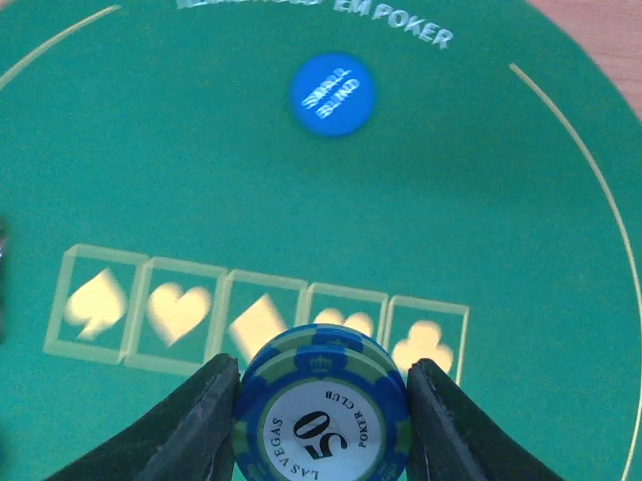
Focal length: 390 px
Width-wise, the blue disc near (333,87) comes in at 4.8 centimeters.
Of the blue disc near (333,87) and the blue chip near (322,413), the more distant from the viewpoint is the blue disc.
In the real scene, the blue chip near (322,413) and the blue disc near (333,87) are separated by 18.6 centimeters, point to point.
